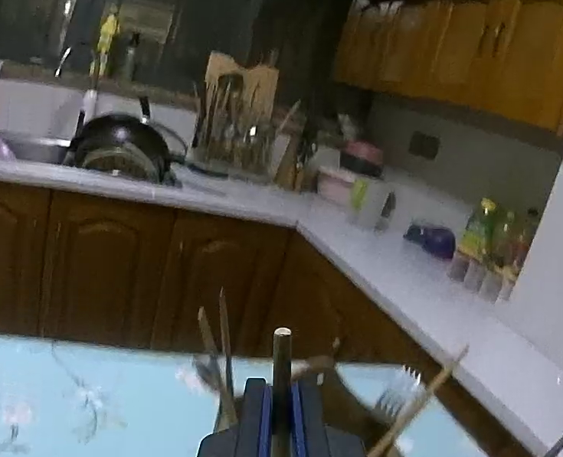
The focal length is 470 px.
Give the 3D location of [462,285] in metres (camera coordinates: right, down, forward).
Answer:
(0.538, 0.161, 1.364)

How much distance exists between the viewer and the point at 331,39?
2.167 metres

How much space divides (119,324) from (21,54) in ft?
3.917

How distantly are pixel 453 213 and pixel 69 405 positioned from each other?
1466 millimetres

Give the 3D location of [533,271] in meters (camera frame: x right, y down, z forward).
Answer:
(0.622, 0.095, 1.078)

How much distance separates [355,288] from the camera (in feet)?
3.900

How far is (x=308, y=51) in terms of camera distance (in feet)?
7.029

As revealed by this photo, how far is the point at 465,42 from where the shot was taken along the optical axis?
1357 mm

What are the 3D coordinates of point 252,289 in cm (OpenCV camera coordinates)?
(-9.2, 19.3, 151.8)

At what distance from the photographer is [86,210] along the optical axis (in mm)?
1260

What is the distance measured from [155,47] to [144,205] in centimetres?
91.4

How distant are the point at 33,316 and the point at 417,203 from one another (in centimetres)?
143.9

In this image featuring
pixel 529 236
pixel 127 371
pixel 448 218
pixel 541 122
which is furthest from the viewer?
pixel 448 218

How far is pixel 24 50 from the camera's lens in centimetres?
168.3

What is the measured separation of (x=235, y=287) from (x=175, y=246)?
238mm

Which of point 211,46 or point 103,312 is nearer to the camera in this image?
point 103,312

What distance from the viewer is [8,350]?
55.5cm

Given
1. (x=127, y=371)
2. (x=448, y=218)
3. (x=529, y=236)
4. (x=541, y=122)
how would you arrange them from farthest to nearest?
(x=448, y=218) > (x=529, y=236) > (x=541, y=122) > (x=127, y=371)

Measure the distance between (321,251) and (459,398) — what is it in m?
0.655

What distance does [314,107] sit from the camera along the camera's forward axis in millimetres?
2228

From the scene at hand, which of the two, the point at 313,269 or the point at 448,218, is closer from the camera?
the point at 313,269

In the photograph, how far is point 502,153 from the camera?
1488 millimetres

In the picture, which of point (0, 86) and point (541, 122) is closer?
point (541, 122)
